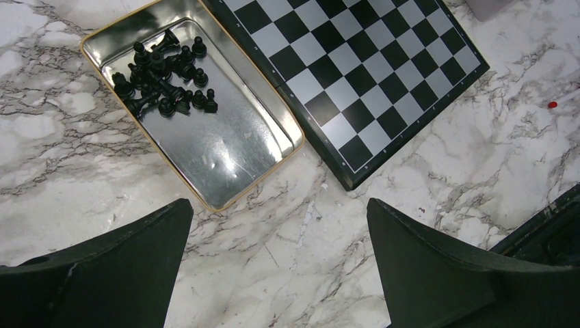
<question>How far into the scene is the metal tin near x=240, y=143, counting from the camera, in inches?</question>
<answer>Its depth is about 12.6 in.</answer>
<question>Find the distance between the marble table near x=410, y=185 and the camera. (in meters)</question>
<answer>The depth is 0.371 m.</answer>
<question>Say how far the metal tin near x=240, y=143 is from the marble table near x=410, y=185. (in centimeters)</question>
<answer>About 21.6 cm.</answer>
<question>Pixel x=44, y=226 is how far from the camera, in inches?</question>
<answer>Estimated at 10.5 in.</answer>
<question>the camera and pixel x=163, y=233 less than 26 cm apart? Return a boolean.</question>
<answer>true</answer>
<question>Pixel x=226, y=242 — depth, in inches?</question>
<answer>It's about 12.0 in away.</answer>
